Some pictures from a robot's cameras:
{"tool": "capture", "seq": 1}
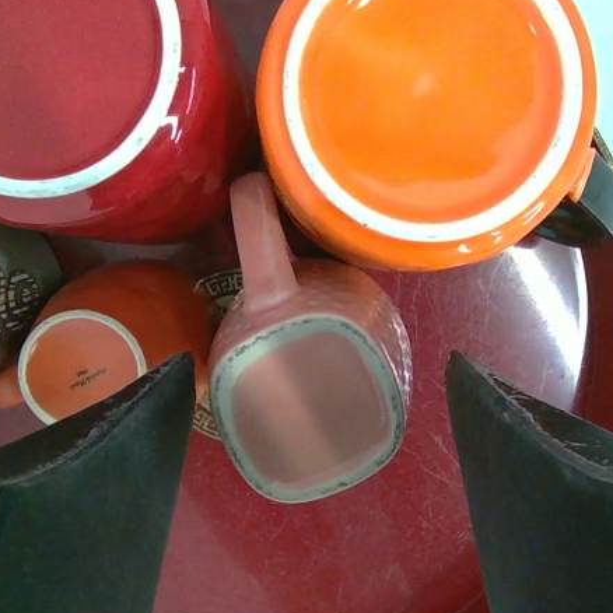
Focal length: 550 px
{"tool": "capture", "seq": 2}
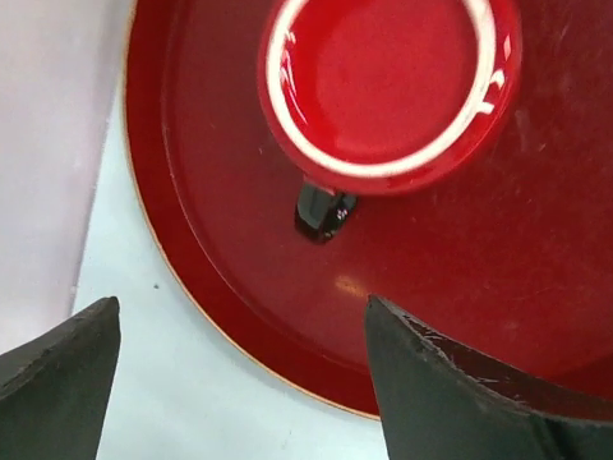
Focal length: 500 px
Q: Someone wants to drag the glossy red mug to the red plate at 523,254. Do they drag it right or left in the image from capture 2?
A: right
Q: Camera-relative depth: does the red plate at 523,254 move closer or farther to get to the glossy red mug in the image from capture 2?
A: closer
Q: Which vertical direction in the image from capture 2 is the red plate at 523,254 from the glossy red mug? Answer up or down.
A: down
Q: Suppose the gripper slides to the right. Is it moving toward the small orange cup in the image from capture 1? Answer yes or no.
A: no
